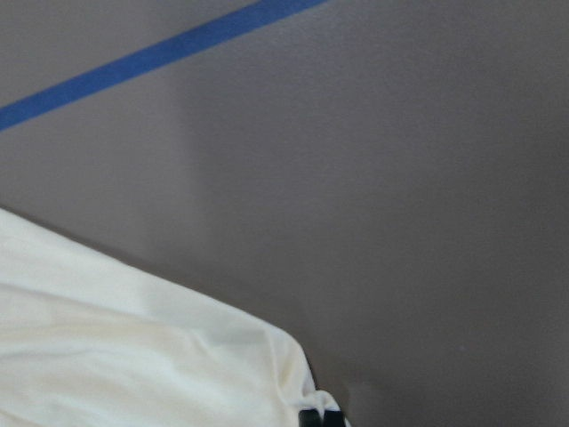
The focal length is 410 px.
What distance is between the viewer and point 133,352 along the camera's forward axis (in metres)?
0.18

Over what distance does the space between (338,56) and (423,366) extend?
0.432 ft

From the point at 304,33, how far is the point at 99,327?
15.8 cm

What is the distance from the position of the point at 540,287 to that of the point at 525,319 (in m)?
0.01

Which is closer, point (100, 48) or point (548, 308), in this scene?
point (548, 308)

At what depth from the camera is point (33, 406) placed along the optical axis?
0.636 feet

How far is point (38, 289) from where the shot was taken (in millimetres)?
193

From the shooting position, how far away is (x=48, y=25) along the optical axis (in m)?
0.19

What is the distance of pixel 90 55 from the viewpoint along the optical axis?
0.607 ft

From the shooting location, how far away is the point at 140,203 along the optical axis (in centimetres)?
18.5

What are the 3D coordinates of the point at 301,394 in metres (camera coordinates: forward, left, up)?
(0.171, -0.007, -0.076)

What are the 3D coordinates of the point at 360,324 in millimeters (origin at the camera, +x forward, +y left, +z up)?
(172, -31, -47)

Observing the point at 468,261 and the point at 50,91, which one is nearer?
the point at 468,261

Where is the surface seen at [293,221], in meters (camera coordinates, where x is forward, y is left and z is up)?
(0.174, -0.003, -0.004)

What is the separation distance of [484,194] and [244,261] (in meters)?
0.10

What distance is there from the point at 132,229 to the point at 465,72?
0.509 ft

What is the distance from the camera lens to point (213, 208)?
0.590 feet

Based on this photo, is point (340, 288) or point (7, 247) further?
point (7, 247)

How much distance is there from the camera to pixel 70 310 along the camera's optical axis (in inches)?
7.49

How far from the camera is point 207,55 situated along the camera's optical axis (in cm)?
17.6

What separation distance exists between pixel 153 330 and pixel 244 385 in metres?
0.05
